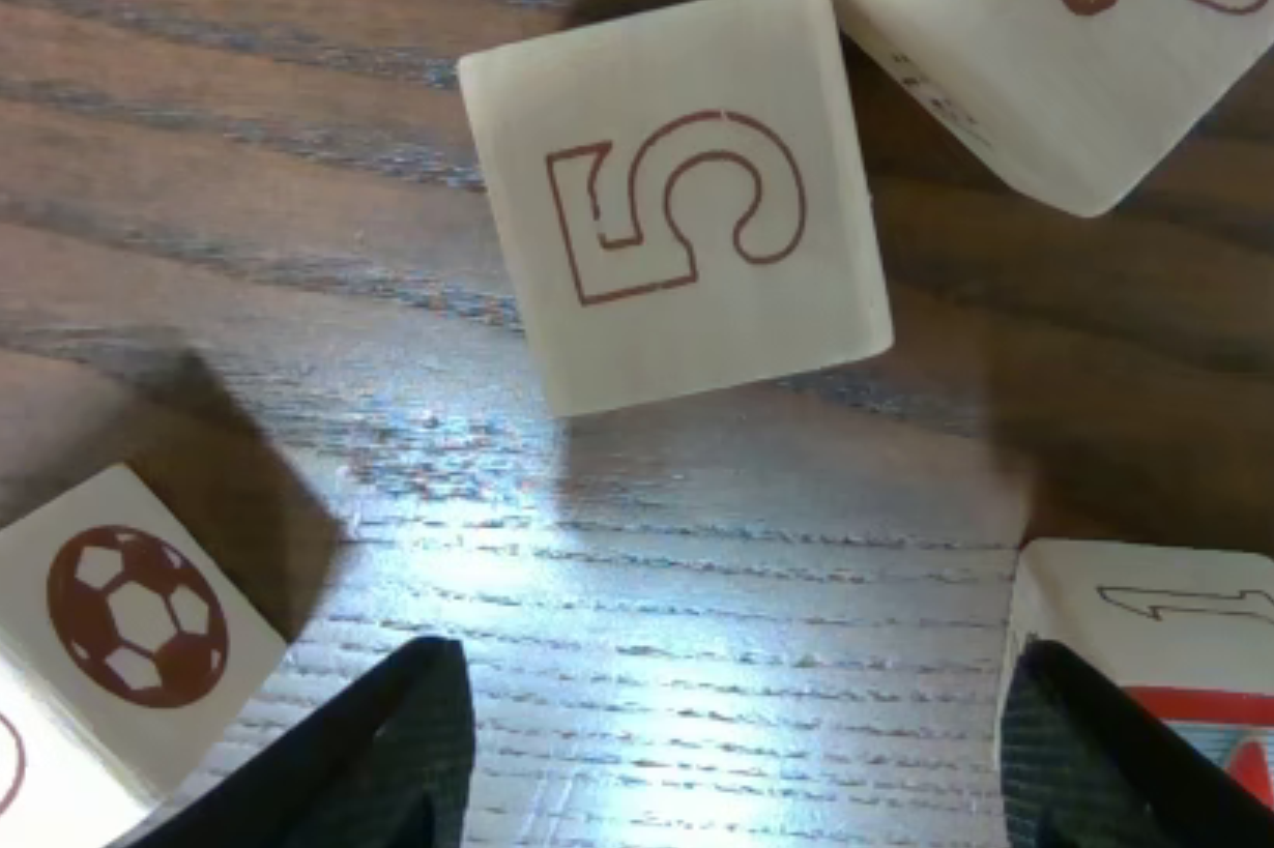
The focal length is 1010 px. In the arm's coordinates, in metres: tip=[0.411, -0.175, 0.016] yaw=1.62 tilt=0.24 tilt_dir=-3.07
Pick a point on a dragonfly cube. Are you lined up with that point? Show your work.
Dragonfly cube: at (1188, 622)
Spot straight below the gripper: (720, 576)
Error right in the image ≈ 0.046 m
Error up in the image ≈ 0.004 m
Image right, in the arm's axes = (cos(yaw), sin(yaw)) = (cos(1.62), sin(1.62)) = (-0.049, 0.999)
Image up, in the arm's axes = (-sin(yaw), cos(yaw)) = (-0.999, -0.049)
Move = error right × image right + error up × image up = 0.046 × (-0.049, 0.999) + 0.004 × (-0.999, -0.049) = (-0.006, 0.046) m
Target = tip + move = (0.411, -0.175) + (-0.006, 0.046) = (0.405, -0.129) m
Distance to move = √((-0.006)² + 0.046²) = 0.046 m
Lined up (within 0.02 m)? 0.046 ≥ 0.02, so no
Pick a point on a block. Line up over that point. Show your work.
Block: at (663, 119)
Spot straight below the gripper: (720, 576)
Error right in the image ≈ -0.004 m
Error up in the image ≈ 0.052 m
Image right, in the arm's axes = (cos(yaw), sin(yaw)) = (cos(1.62), sin(1.62)) = (-0.049, 0.999)
Image up, in the arm's axes = (-sin(yaw), cos(yaw)) = (-0.999, -0.049)
Move = error right × image right + error up × image up = -0.004 × (-0.049, 0.999) + 0.052 × (-0.999, -0.049) = (-0.052, -0.007) m
Target = tip + move = (0.411, -0.175) + (-0.052, -0.007) = (0.359, -0.182) m
Distance to move = √((-0.052)² + (-0.007)²) = 0.052 m
Lined up to begin with (within 0.02 m)? 0.052 ≥ 0.02, so no
